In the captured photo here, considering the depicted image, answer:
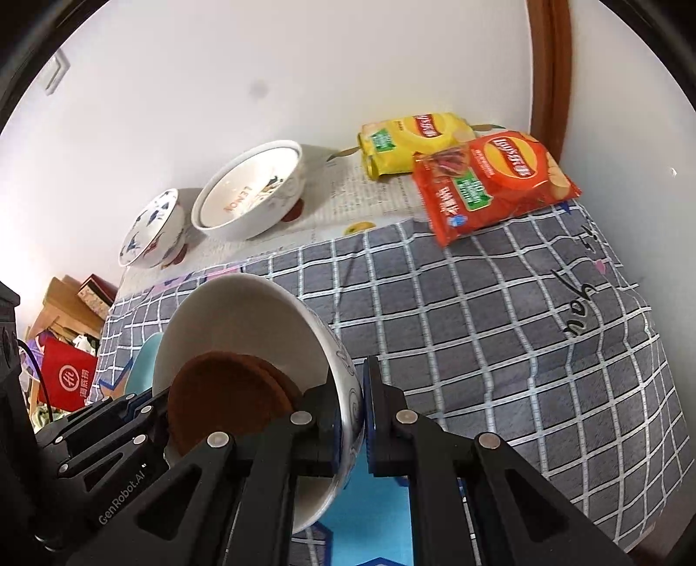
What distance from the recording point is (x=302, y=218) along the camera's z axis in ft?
1.190

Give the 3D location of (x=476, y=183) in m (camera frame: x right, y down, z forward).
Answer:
(0.127, -0.117, 0.239)

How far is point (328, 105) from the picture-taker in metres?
0.352

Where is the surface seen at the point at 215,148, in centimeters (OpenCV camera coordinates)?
(-25.1, -26.8, 38.3)

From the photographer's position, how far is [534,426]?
16.9 cm

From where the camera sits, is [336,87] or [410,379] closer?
[410,379]

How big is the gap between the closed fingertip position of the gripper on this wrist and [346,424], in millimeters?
48

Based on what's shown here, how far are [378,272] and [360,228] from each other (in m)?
0.063

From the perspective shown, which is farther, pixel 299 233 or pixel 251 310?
pixel 299 233

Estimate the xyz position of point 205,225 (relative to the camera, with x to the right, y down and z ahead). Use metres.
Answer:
(-0.222, -0.105, 0.345)

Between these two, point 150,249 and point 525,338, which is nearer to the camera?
point 525,338

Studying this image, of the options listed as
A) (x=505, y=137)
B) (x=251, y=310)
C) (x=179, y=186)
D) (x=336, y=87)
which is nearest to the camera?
(x=251, y=310)

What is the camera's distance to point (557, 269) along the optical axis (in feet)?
0.732

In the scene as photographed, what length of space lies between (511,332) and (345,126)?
399 mm

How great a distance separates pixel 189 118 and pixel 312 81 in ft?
0.725

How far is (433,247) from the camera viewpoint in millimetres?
266

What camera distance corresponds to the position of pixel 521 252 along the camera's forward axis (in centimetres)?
24.7

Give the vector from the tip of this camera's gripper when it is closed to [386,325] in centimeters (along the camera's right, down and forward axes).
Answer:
(3.0, -0.8, 12.6)

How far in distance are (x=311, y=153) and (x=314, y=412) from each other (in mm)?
456

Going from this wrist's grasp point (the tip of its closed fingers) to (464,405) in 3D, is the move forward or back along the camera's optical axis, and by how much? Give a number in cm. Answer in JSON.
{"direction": "forward", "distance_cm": 6.7}

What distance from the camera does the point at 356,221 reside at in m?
0.323

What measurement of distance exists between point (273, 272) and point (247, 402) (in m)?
0.231

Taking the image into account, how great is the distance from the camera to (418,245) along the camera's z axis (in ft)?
0.896

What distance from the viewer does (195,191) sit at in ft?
1.476

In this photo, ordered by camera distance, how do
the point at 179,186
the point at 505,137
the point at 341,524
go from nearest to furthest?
the point at 341,524 → the point at 505,137 → the point at 179,186

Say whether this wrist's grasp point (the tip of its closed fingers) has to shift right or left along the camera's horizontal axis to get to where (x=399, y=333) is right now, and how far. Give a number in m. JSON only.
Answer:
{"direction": "right", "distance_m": 0.041}

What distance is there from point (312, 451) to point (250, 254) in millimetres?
324
